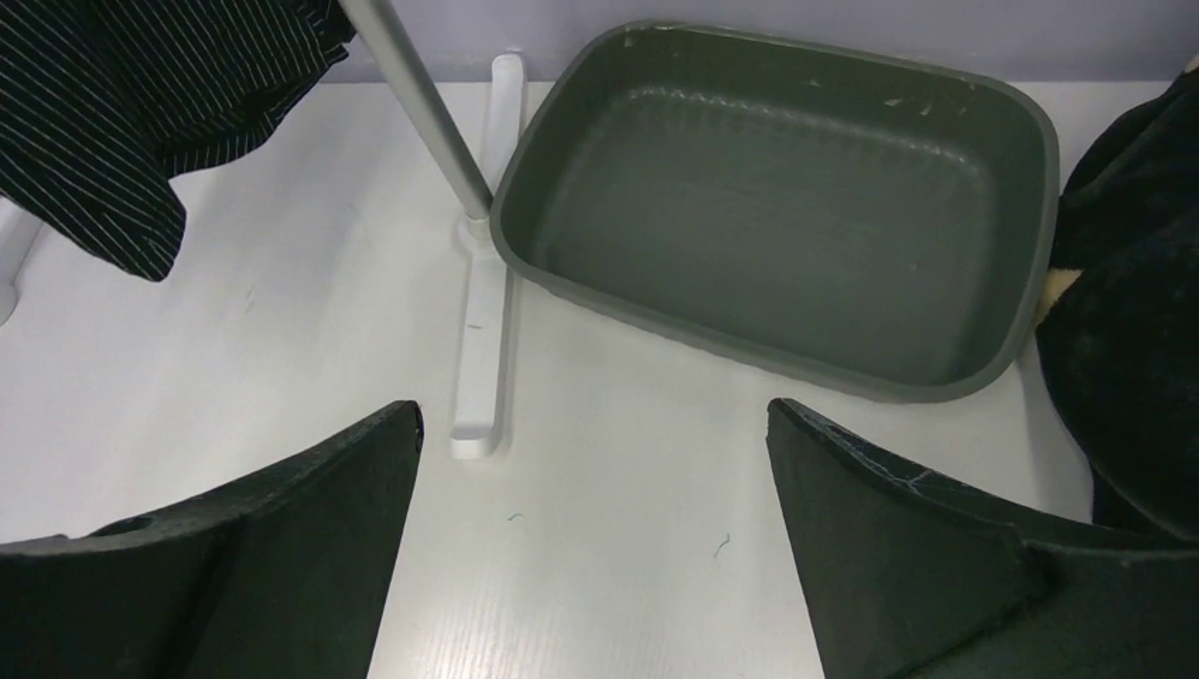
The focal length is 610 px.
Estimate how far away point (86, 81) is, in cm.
25.1
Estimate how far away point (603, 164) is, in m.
0.515
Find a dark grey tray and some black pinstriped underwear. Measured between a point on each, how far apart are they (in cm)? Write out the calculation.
Dark grey tray: pixel (792, 198), depth ≈ 47.6 cm
Black pinstriped underwear: pixel (120, 99), depth ≈ 26.7 cm
Offset across the image ≈ 36.3 cm
Depth offset = 47.6 - 26.7 = 20.9 cm
Straight-line distance = sqrt(offset across the image^2 + depth offset^2) = sqrt(36.3^2 + 20.9^2) = 41.9 cm
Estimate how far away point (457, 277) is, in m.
0.493
